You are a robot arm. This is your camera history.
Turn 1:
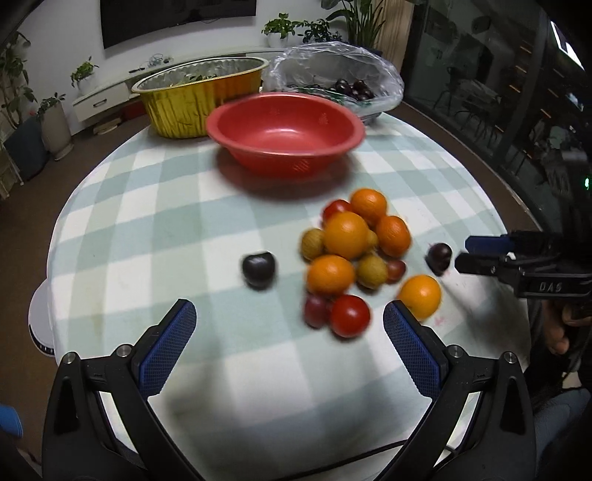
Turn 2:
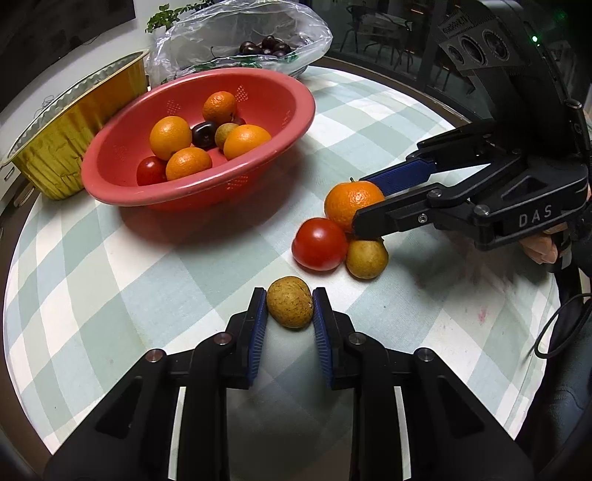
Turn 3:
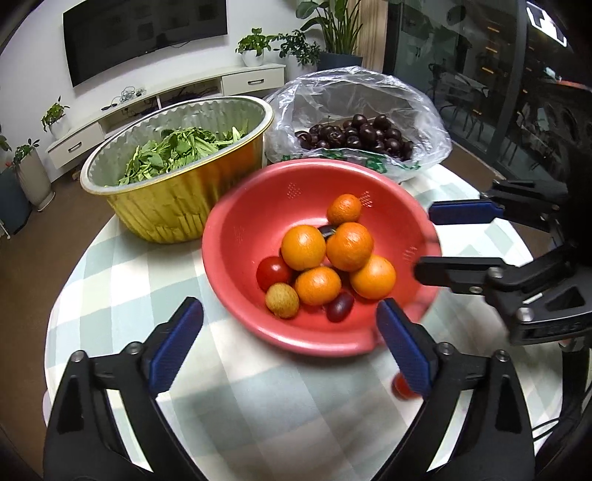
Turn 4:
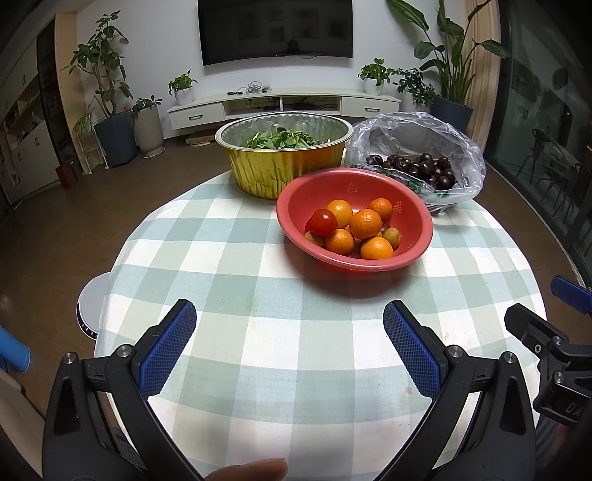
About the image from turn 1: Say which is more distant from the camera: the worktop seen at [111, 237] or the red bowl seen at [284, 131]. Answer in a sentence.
Ranking the worktop seen at [111, 237] and the red bowl seen at [284, 131] by depth, the farther comes out as the red bowl.

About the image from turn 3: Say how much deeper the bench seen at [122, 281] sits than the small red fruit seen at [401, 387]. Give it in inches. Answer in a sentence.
The depth gap between the small red fruit seen at [401, 387] and the farther bench seen at [122, 281] is 2.9 in.

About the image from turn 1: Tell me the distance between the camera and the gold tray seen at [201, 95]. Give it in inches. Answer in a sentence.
The gold tray seen at [201, 95] lies at roughly 10.0 in from the camera.

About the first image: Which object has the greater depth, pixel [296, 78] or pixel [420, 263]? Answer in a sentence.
When pixel [296, 78] and pixel [420, 263] are compared by camera distance, the farther is pixel [296, 78].

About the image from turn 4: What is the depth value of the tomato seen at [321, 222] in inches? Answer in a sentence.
The picture puts the tomato seen at [321, 222] at a depth of 9.9 in.

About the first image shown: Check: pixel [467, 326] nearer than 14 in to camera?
yes

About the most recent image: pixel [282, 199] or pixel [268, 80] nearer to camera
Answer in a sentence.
Between pixel [282, 199] and pixel [268, 80], the lens is nearest to pixel [282, 199].

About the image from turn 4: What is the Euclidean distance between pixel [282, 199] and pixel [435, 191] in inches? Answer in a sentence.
The segment joining pixel [282, 199] and pixel [435, 191] has a length of 8.9 in.

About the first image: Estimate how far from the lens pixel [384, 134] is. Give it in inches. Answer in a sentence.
From where the picture was taken, pixel [384, 134] is about 14.7 in away.

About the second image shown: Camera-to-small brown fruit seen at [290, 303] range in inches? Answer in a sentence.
From the lens, the small brown fruit seen at [290, 303] is about 4.1 in away.

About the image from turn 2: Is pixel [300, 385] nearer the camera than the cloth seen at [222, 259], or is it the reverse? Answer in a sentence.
When pixel [300, 385] and the cloth seen at [222, 259] are compared by distance to the camera, the closer is pixel [300, 385].

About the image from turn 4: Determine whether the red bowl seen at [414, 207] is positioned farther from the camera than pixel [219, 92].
no

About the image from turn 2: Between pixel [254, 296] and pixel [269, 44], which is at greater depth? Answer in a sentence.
Between pixel [254, 296] and pixel [269, 44], the one lying at greater depth is pixel [269, 44].

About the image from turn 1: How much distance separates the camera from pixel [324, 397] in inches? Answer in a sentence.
Pixel [324, 397] sits 5.1 in from the camera.

